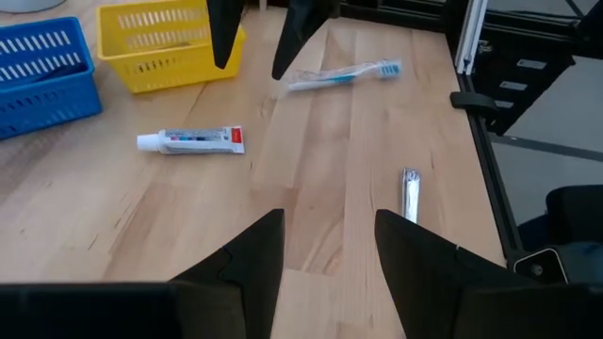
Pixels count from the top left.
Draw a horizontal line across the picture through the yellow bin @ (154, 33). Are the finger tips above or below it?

below

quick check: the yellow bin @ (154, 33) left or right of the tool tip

left

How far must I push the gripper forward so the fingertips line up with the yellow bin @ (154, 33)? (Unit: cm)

33.7cm

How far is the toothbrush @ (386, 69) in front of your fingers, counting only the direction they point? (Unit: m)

0.333m

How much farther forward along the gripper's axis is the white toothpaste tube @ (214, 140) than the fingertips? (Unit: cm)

20.3cm

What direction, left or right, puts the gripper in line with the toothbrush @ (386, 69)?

right

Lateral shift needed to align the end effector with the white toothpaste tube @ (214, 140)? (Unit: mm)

left: 101mm

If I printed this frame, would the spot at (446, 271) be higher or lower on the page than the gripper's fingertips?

lower

